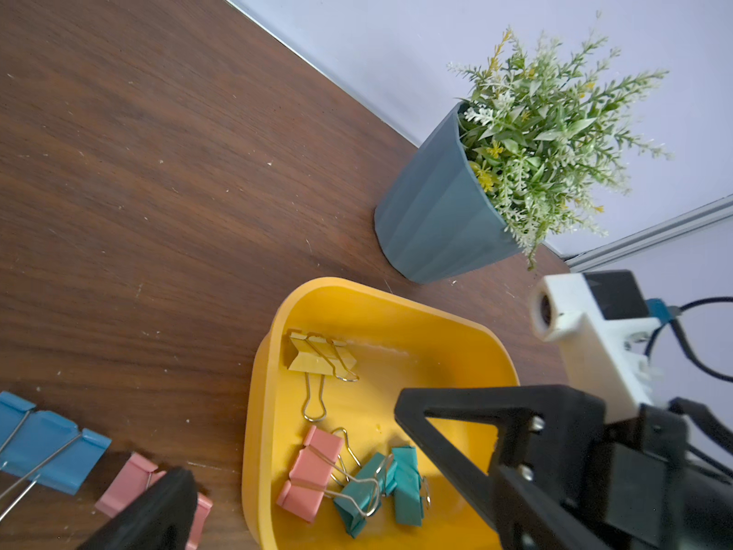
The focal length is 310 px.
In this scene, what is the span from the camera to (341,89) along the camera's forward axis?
1.390ft

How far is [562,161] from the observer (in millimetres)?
236

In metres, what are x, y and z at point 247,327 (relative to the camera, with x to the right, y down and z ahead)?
(-0.088, 0.036, 0.217)

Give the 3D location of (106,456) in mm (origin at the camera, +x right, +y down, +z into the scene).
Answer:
(-137, 89, 144)

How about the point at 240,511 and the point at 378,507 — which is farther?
the point at 378,507

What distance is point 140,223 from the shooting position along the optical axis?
19.7cm

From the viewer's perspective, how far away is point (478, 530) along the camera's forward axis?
0.803 ft

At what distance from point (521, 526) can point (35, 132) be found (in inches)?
11.77

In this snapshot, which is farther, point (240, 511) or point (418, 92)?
point (418, 92)

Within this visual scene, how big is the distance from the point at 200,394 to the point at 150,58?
255 millimetres

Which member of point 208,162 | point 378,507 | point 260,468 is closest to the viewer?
point 260,468

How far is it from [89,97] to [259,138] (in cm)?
12.5

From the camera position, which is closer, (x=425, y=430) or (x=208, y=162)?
(x=425, y=430)

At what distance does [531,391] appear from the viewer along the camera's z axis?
14.9 cm

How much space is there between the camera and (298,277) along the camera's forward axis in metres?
0.26

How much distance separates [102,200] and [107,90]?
8.7 cm

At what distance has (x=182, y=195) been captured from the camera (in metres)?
0.22

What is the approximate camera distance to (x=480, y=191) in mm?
244

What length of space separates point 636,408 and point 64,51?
387 mm

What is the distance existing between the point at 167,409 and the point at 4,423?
67 mm

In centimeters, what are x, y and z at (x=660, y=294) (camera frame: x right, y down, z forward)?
(54.1, 3.4, 62.1)

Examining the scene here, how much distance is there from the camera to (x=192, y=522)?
82 millimetres

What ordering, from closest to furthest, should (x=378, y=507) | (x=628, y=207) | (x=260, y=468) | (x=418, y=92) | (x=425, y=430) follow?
1. (x=260, y=468)
2. (x=425, y=430)
3. (x=378, y=507)
4. (x=418, y=92)
5. (x=628, y=207)
